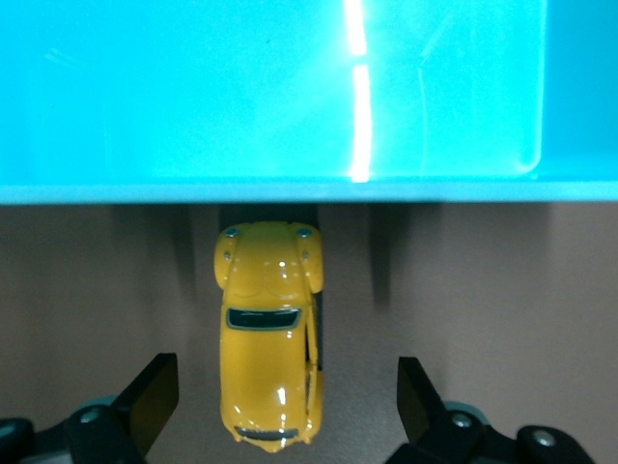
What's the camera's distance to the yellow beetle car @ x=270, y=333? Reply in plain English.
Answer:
15.0 cm or so.
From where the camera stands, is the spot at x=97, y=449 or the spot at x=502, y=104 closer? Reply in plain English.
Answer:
The spot at x=97, y=449 is closer.
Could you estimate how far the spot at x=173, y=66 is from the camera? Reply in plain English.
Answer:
Its depth is about 17.2 cm.
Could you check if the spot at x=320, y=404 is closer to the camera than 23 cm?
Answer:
Yes.
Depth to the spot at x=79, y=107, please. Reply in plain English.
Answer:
About 17.5 cm.
